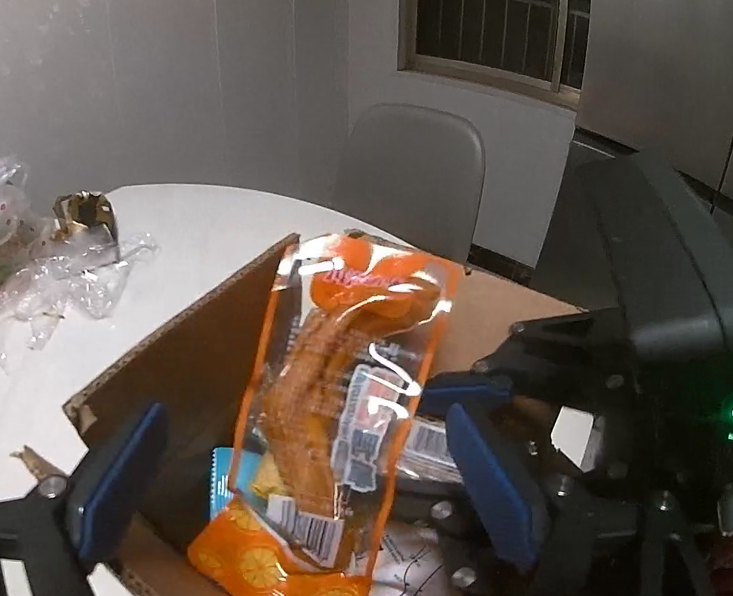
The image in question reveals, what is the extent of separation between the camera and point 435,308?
0.168 meters

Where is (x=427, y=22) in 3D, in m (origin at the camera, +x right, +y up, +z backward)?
(0.339, 1.287, -1.553)

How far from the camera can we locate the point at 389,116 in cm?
103.3

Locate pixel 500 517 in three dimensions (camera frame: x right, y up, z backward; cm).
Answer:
(3.3, -5.1, -8.1)

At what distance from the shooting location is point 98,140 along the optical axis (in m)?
0.915

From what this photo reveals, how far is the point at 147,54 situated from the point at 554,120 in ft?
5.261

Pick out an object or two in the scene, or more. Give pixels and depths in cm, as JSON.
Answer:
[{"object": "box", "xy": [191, 336], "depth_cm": 14.5}]

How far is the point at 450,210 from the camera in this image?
3.391 ft

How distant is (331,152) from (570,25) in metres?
1.361

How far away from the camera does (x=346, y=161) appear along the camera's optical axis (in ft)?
3.746

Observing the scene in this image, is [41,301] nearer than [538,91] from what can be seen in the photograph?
Yes

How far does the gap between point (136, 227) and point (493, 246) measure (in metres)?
1.811

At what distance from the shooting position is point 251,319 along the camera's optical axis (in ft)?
0.582

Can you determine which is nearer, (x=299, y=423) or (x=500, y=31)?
(x=299, y=423)

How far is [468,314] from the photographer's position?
0.662ft

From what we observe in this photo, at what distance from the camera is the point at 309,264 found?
17.4 cm

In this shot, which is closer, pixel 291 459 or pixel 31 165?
pixel 291 459

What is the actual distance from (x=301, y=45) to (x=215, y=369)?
1.706 m
